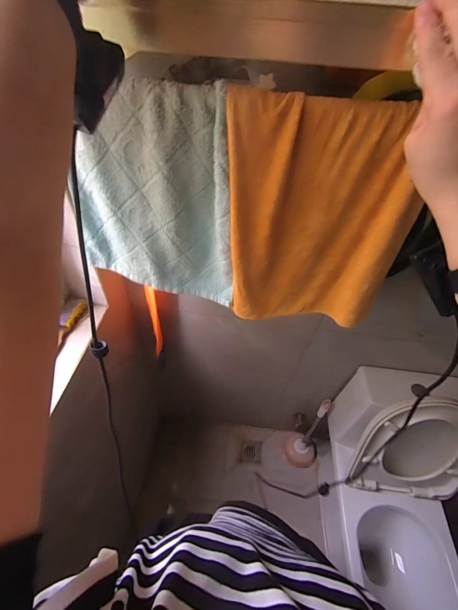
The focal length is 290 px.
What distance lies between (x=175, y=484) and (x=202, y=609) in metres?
1.434

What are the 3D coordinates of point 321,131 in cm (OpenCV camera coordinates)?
(11.6, -21.7, 35.8)

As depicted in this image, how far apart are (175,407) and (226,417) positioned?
0.906ft

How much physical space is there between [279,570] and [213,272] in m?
0.449

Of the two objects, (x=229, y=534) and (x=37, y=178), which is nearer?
(x=37, y=178)

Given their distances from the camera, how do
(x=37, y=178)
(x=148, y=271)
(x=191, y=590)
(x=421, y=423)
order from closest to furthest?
1. (x=37, y=178)
2. (x=191, y=590)
3. (x=148, y=271)
4. (x=421, y=423)

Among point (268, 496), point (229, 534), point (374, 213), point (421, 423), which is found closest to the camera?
point (229, 534)

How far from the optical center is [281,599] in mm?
219

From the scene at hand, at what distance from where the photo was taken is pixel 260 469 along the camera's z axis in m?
1.448

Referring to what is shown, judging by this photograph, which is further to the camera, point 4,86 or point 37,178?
point 37,178

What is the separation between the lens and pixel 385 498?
1.067 meters

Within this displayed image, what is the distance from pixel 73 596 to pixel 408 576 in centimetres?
137.4

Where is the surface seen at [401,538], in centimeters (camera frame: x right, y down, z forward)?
(63.8, 86.2, 105.7)

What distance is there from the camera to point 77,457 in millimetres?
739

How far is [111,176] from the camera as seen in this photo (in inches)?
16.67

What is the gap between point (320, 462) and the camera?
143.8 centimetres

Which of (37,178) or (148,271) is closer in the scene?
(37,178)

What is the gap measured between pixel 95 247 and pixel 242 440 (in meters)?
1.289

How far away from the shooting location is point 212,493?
1.427 meters

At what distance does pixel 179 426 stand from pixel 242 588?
1.374 m

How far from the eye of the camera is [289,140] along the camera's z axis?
0.363 meters

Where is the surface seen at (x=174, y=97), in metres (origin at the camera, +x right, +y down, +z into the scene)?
(-0.066, -0.249, 0.344)

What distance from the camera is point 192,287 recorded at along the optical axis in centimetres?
59.9
